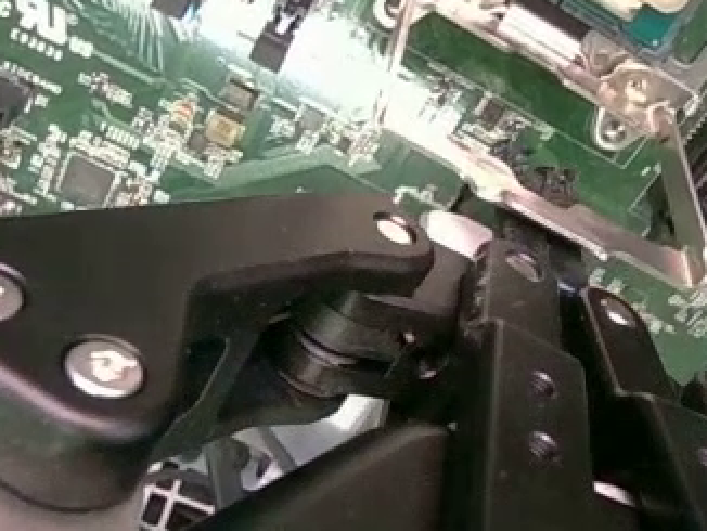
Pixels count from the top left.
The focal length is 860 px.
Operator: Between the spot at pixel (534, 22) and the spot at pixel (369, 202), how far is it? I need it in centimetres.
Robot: about 7.9 centimeters
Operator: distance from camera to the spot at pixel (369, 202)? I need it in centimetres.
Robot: about 11.7 centimeters
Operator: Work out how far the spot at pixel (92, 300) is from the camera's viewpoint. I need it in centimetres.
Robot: about 7.8 centimeters
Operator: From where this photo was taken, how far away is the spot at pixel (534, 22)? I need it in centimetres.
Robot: about 17.4 centimeters
